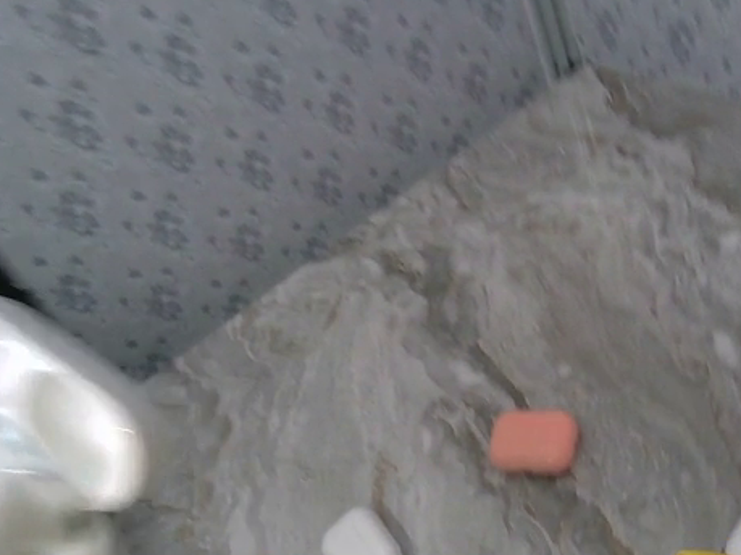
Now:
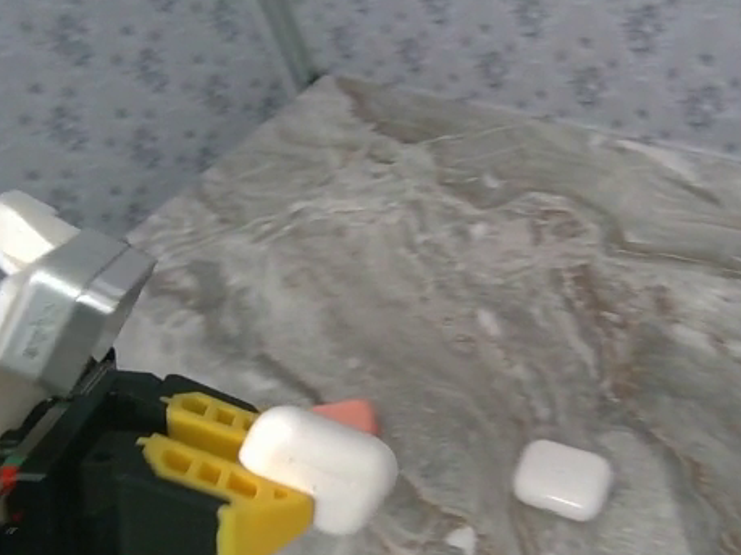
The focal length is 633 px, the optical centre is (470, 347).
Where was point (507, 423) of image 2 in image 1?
[731, 472]
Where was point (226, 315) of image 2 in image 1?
[448, 301]
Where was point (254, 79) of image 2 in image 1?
[514, 69]
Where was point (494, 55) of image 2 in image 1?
out of view
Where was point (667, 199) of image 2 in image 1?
out of view
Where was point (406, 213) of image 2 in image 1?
[649, 214]
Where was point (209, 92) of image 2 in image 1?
[470, 82]
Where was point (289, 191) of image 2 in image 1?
[530, 182]
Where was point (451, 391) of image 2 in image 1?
[668, 420]
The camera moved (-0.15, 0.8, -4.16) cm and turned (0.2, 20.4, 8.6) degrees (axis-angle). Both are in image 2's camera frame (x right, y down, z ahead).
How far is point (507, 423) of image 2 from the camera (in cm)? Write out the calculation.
Match in image 1: (731, 472)
Lens distortion: small
Corrected for the turn = (731, 472) rotated by (-0.2, -20.4, -8.6) degrees = (507, 443)
Shift in y = 443 - 423 = 20 px
Pixels from centre = 443 - 347 = 96 px
Depth = (focal length × move down - pixels from centre × move ahead) / shift = (633 × 0.8 - 96 × (-4.16)) / 20 = (506.4 - (-399.36)) / 20 = 905.76 / 20 = 45.3 cm
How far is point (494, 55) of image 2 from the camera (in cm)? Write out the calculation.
Match in image 1: out of view, so can't triangulate
Depth ≈ 66.7 cm
